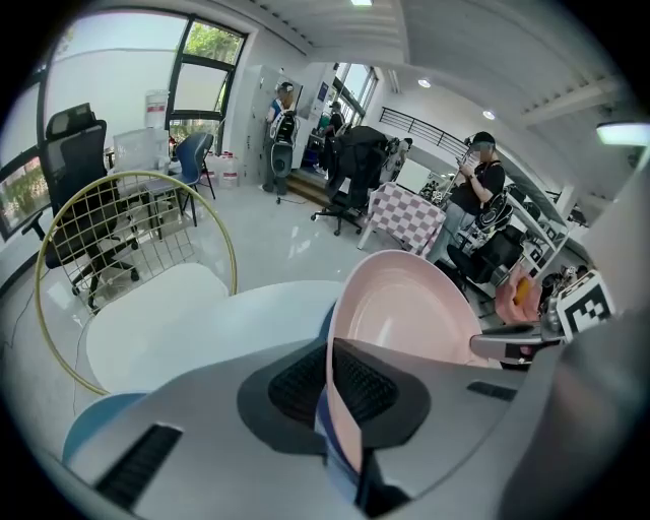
the spot at (328, 247)-the pink plate at (406, 315) closer to camera: the pink plate at (406, 315)
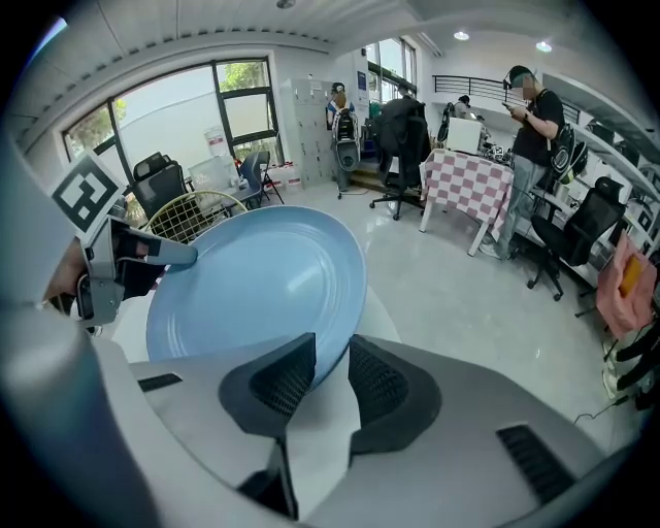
the spot at (332, 189)-the plate at (249, 289) closer to camera: the plate at (249, 289)
